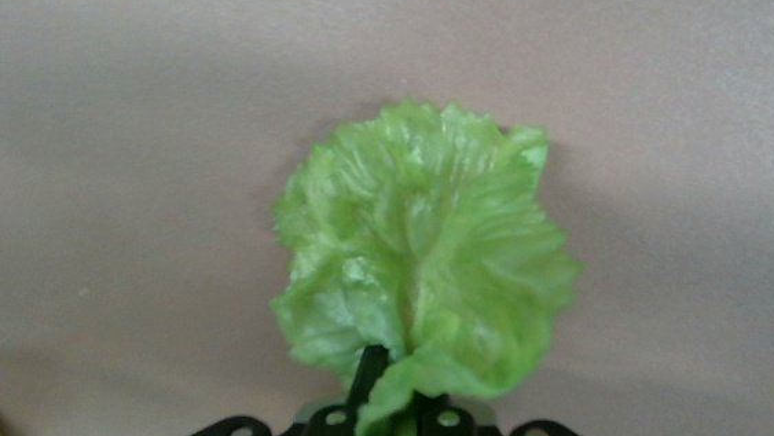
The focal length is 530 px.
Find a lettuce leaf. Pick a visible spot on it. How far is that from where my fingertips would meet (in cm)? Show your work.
Where the fingertips would meet: pixel (408, 380), depth: about 16.4 cm
Lettuce leaf: pixel (426, 255), depth: about 14.6 cm
Forward = object depth - fingertip depth = 14.6 - 16.4 = -1.8 cm
Right of the fingertips: about 0.6 cm
Down from the fingertips: about -4.1 cm
Distance = sqrt(forward^2 + right^2 + down^2) = sqrt((-1.8)^2 + 0.6^2 + (-4.1)^2) = 4.5 cm
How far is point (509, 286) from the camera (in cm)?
14.4
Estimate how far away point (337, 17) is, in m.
0.15
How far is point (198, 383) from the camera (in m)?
0.18
